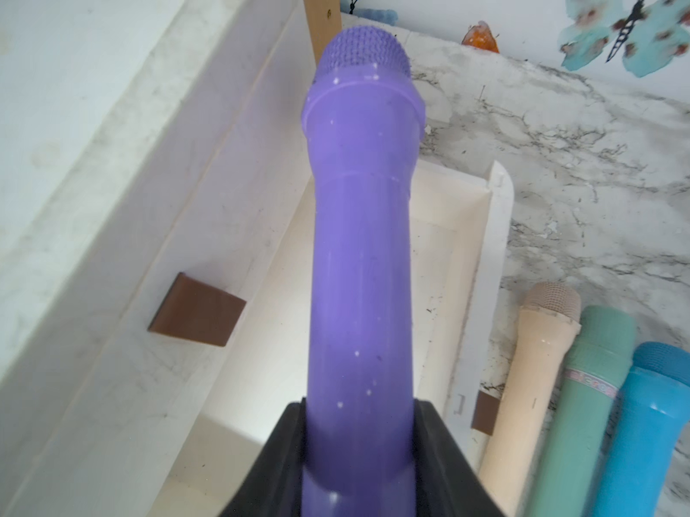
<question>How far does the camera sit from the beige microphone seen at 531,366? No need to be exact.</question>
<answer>It's 25cm away.</answer>
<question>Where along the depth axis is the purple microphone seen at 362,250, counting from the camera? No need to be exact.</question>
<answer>Roughly 8cm.</answer>
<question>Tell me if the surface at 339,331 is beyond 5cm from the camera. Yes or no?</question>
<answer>yes</answer>
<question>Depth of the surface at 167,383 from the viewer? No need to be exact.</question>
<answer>The camera is 12cm from the surface at 167,383.</answer>
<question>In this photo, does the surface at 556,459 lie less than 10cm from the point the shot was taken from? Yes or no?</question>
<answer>no</answer>
